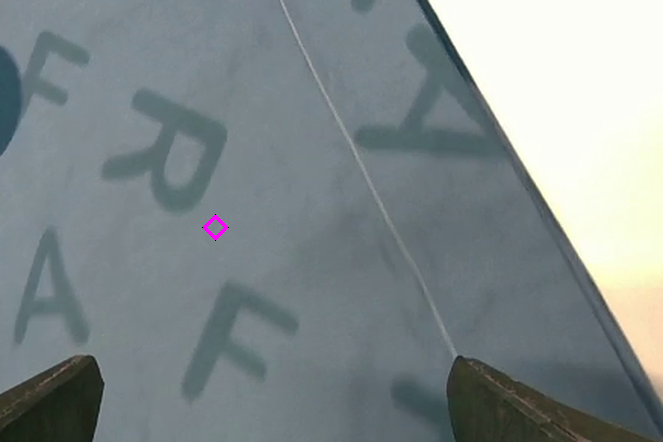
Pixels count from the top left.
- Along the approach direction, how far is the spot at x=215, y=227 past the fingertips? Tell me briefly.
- Around 107 mm to go.
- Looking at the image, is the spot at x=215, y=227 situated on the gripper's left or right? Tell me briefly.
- Left, judging by the image.
